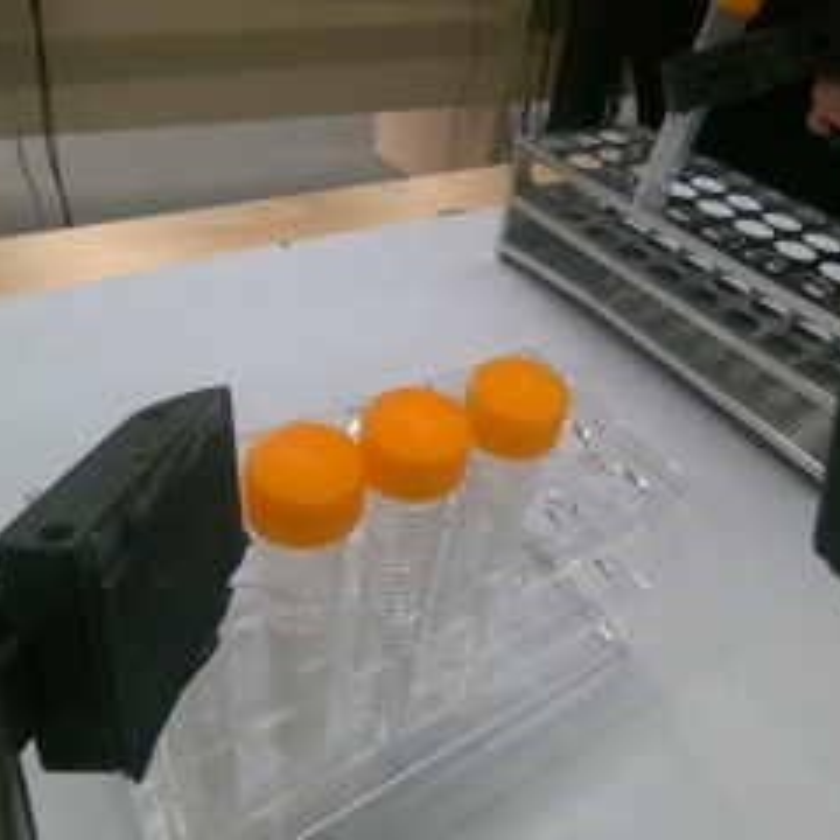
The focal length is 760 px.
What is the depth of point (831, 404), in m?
0.305
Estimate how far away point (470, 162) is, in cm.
186.2
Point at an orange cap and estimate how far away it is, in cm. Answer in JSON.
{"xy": [306, 463], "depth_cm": 12.8}
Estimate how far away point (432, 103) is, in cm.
170.2
